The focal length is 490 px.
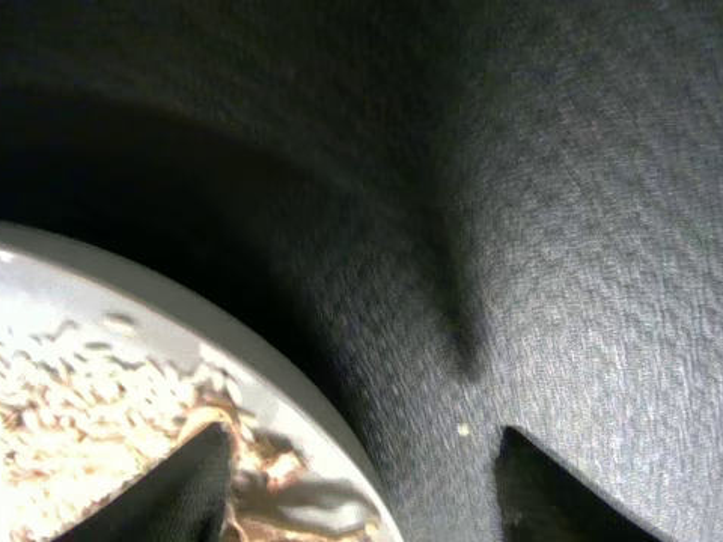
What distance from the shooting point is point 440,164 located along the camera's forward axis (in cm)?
8.6

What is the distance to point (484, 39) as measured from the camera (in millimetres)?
76

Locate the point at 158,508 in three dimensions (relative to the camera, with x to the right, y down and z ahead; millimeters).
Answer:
(-26, 31, 63)

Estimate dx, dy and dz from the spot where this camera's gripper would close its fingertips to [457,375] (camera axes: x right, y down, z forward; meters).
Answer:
(0.022, -0.012, 0.012)

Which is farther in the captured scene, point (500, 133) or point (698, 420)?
point (698, 420)

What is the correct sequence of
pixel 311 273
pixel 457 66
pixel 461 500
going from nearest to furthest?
pixel 457 66 → pixel 311 273 → pixel 461 500

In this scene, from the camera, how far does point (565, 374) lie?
0.10m

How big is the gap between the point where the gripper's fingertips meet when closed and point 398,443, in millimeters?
26

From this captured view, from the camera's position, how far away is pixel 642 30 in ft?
0.24

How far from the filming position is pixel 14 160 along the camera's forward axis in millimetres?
92

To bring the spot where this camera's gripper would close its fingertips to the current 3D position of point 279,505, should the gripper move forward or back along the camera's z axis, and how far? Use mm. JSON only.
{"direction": "forward", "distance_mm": 28}

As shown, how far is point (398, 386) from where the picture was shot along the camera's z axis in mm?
110

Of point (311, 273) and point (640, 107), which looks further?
point (311, 273)

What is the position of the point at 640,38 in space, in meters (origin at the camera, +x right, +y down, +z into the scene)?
(0.043, -0.036, 0.074)

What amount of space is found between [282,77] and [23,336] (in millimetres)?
77

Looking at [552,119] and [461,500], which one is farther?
[461,500]

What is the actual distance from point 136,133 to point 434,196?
0.06 m

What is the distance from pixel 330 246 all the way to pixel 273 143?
2.2 cm

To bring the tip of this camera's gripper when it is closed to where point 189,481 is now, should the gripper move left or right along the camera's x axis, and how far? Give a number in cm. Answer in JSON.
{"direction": "left", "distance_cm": 2.5}

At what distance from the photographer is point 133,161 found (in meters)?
0.09

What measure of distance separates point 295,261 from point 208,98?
0.111 ft

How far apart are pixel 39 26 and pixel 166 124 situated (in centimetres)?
2.5

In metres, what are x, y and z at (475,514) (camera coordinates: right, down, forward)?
(0.030, 0.064, 0.128)

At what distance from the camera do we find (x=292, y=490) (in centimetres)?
12.0

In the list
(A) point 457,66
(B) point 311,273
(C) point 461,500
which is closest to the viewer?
(A) point 457,66

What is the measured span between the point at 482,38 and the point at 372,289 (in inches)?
1.94

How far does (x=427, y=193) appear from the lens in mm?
89
